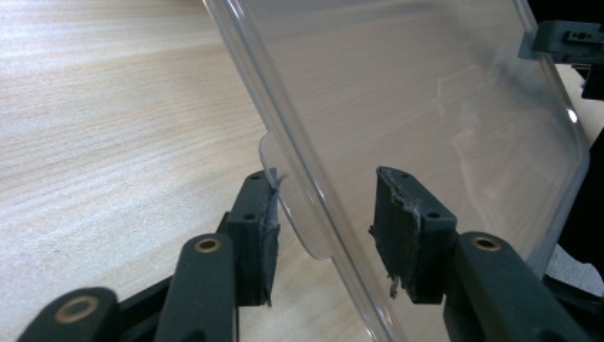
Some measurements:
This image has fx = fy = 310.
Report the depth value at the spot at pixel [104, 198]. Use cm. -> Somewhere near 10.5 cm.
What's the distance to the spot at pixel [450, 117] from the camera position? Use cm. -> That's 22.5 cm.
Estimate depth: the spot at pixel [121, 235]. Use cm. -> 10.3 cm.
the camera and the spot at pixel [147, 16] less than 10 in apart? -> Yes.
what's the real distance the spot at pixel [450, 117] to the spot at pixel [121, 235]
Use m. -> Close to 0.217 m.
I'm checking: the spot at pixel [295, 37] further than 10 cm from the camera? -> Yes.
